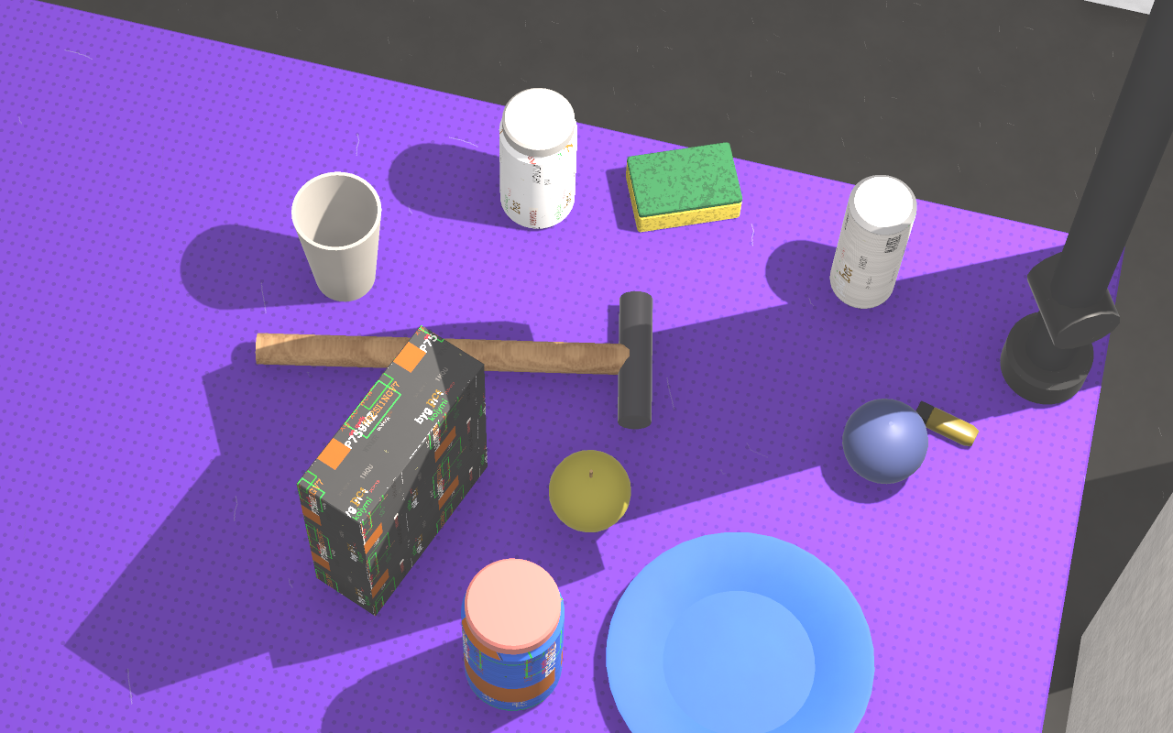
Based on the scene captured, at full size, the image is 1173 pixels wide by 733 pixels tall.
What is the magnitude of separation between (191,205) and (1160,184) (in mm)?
1513

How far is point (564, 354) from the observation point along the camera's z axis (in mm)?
1928

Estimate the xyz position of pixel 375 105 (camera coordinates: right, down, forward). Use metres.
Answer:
(-0.179, -0.221, 2.053)

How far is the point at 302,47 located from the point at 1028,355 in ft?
4.824

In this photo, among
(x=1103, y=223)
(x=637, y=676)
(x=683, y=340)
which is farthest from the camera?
(x=683, y=340)

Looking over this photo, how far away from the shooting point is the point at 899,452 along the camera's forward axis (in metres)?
1.862

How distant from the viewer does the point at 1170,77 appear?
60.08 inches

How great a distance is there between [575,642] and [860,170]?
4.469 feet

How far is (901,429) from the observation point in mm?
1863

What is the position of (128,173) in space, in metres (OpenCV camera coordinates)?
(-0.381, -0.161, 2.019)

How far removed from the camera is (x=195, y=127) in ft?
6.691

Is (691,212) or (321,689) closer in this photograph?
(321,689)

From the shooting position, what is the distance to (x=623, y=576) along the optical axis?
1.876 metres

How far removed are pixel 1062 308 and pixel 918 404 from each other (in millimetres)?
167

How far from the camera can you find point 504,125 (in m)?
1.897

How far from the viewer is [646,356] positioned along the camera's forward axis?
1931 millimetres

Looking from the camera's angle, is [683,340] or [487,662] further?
[683,340]
